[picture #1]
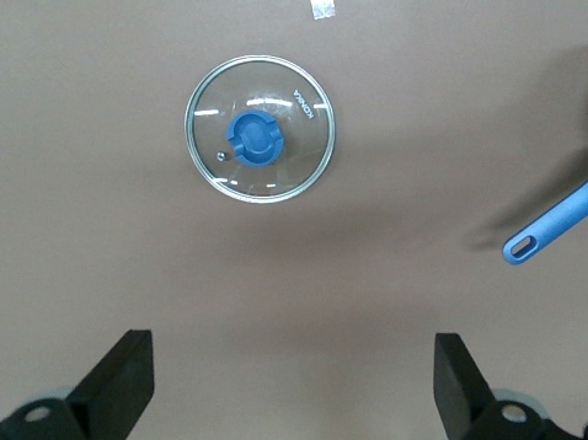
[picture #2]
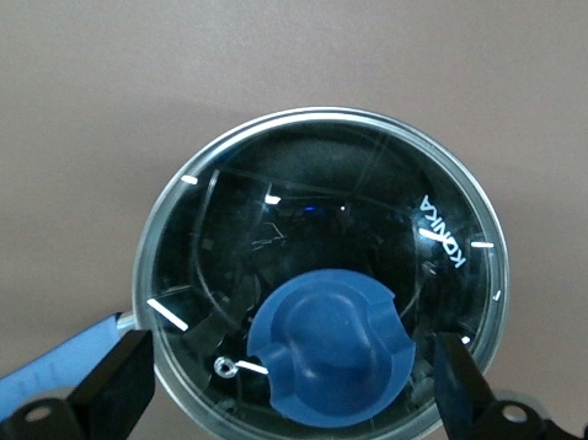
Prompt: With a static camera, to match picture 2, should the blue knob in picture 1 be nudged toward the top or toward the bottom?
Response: toward the bottom

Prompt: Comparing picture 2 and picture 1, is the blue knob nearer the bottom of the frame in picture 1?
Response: no

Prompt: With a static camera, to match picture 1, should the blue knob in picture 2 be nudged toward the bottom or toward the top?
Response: toward the top

